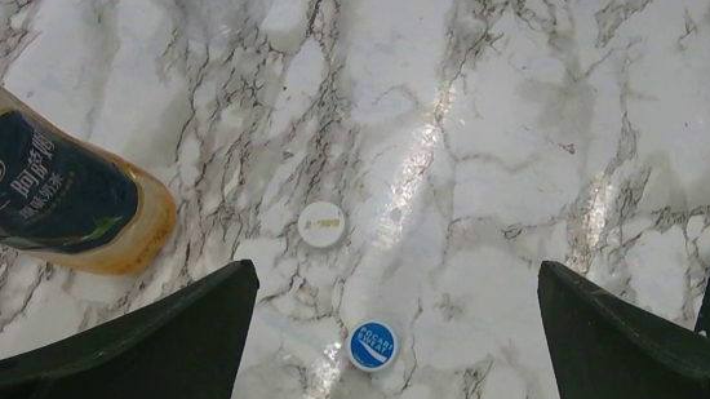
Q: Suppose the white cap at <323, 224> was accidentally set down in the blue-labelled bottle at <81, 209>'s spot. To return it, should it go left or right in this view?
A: Right.
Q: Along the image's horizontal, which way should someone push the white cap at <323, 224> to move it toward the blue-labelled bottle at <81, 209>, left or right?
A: Left.
